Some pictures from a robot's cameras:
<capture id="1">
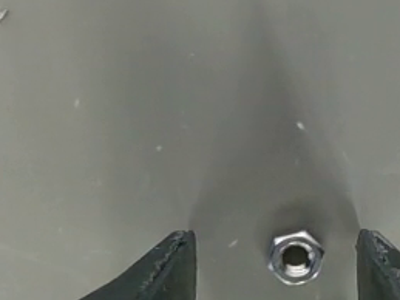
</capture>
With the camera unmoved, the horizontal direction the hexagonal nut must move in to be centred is left.
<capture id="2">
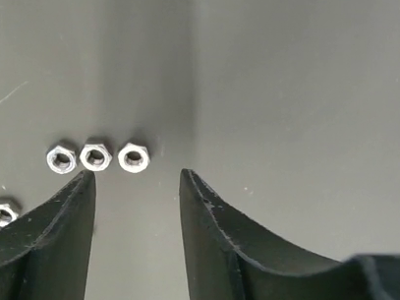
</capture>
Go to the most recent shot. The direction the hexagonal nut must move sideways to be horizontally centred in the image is right.
